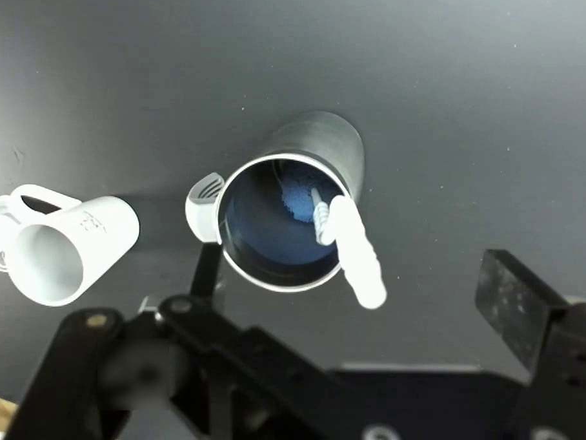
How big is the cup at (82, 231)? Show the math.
True span ≈ 14.0 cm
Opposite edges: (19, 291), (118, 198)
Apparent span = √((118 - 19)² + (291 - 198)²) = 136 px
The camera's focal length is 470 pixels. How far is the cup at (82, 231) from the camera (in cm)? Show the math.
Distance from the camera = focal length × true span / apparent span = 470 × 14.0 / 136 = 48.4 cm
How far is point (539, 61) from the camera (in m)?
0.427
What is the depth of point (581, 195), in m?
0.452
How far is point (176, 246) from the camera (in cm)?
55.3
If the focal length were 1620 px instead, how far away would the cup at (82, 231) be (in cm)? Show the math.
Distance from the camera = focal length × true span / apparent span = 1620 × 14.0 / 136 = 166.8 cm
